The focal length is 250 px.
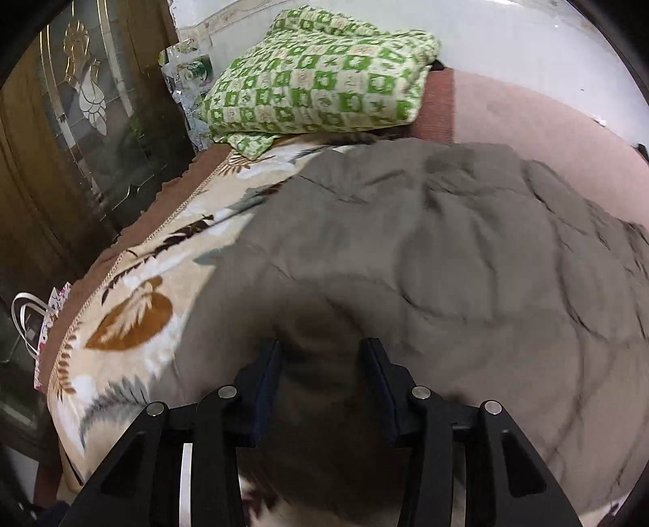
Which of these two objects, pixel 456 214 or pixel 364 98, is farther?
pixel 364 98

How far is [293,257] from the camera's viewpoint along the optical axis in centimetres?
15.3

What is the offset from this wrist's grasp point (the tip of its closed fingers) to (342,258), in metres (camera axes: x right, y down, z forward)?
(0.011, -0.048, 0.007)

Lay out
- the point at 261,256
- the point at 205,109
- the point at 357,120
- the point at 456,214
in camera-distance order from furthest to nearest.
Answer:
the point at 205,109, the point at 357,120, the point at 261,256, the point at 456,214

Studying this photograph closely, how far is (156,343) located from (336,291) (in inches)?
8.54

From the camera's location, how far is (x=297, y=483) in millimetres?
79

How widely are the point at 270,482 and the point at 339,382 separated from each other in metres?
0.06

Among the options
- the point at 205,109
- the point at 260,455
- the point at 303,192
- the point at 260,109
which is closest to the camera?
the point at 260,455

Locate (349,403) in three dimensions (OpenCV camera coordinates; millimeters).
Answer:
(12, 51, 93)

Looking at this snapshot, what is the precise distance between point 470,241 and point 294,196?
0.15 m

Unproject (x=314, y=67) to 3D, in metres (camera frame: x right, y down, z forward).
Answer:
(-0.010, -0.361, 0.311)

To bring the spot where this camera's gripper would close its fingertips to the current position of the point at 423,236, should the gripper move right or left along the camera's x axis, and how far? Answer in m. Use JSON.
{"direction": "right", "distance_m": 0.053}

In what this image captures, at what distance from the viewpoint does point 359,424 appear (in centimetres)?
8.7

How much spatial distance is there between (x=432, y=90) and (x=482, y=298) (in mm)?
470

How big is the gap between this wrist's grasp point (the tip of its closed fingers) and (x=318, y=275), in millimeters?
39

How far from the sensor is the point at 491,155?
14.9cm

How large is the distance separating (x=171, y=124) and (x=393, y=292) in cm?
104.5

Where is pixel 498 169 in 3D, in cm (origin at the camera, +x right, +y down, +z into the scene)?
(13.2, -8.1, 13.6)

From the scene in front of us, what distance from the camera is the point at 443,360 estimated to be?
0.287 feet

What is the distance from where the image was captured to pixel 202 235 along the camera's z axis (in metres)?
0.34

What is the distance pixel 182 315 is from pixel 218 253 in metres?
0.09

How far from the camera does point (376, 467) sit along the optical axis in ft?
0.25

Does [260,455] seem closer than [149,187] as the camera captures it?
Yes

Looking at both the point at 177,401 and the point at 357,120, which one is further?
the point at 357,120

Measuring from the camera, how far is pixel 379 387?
3.12 inches

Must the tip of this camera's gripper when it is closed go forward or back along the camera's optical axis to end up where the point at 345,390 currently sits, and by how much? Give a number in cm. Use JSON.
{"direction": "back", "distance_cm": 3.2}

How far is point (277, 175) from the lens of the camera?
0.41m
